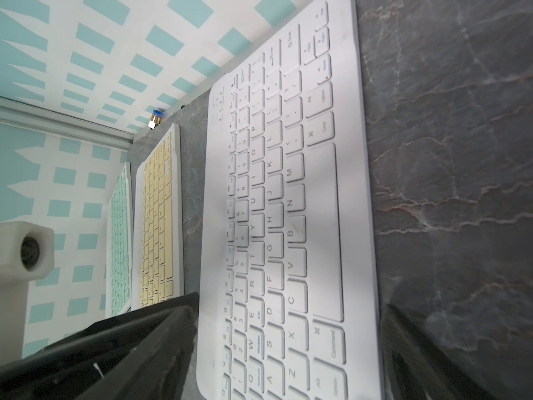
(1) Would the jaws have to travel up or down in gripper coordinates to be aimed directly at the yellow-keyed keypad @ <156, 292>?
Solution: Down.
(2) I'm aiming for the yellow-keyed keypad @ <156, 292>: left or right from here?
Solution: Left.
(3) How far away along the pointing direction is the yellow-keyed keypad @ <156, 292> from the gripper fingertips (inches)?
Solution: 5.0in.
